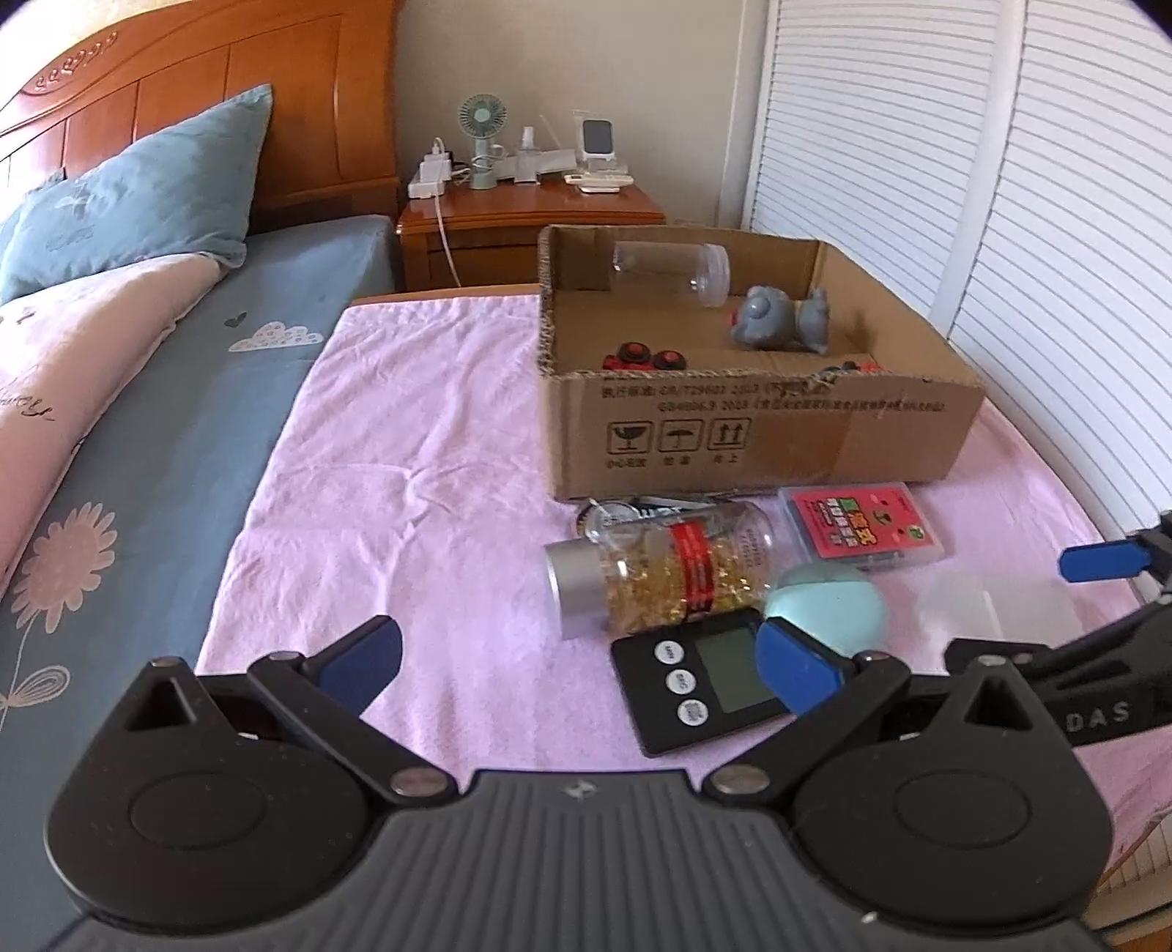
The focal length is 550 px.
### If a horizontal line swept down the image from its top edge, which would it touch first, the silver lid at (576, 567) or the wooden nightstand at (490, 226)?
The wooden nightstand

### Leaving out the nearer of the silver lid at (576, 567) and the wooden nightstand at (490, 226) to the camera, is the silver lid at (576, 567) the one left?
No

